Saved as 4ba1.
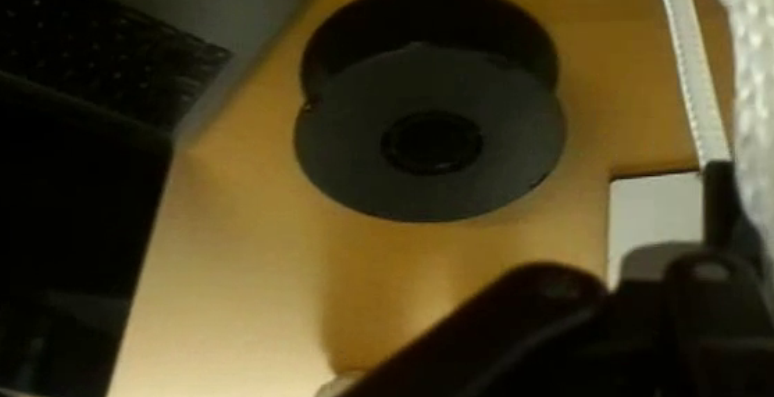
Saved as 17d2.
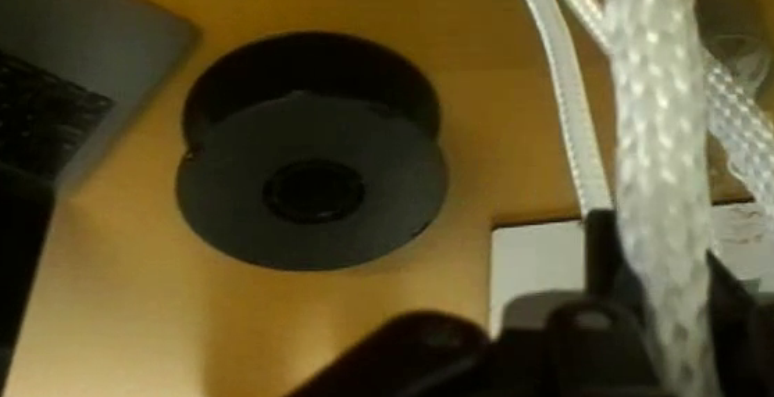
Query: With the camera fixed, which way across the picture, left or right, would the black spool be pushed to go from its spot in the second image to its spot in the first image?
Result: right
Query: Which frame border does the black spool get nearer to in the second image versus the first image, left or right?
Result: left
